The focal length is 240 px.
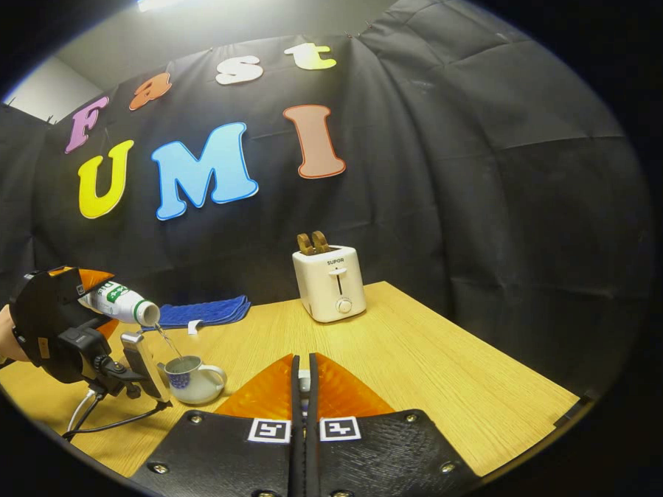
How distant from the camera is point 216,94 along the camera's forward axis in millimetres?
628

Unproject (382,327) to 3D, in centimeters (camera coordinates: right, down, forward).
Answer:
(9.6, 16.0, 39.8)

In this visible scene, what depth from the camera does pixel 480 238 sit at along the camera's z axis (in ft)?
1.633

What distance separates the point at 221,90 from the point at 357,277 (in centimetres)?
89.6

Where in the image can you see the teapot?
(189, 377)

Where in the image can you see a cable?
(108, 425)

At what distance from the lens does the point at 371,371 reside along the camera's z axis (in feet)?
0.874

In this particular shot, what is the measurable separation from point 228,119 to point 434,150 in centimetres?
67.2

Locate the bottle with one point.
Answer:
(119, 303)

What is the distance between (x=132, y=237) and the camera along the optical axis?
23.14 inches

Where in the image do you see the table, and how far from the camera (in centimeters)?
(414, 367), 25.3 centimeters

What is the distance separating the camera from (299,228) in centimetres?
71.1

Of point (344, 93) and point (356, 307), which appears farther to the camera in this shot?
point (344, 93)

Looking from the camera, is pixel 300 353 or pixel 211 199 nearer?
pixel 300 353

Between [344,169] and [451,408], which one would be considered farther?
[344,169]

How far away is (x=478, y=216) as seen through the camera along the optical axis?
498 millimetres

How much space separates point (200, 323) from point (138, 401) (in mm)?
347

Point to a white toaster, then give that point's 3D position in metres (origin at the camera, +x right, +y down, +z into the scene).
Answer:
(330, 282), at (-0.002, 0.075, 0.462)

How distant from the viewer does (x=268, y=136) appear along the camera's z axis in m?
0.668

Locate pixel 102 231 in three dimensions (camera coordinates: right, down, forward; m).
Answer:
(-0.823, -0.083, 0.550)

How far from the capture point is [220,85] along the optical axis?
0.628 meters

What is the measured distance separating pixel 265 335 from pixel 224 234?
1.252ft
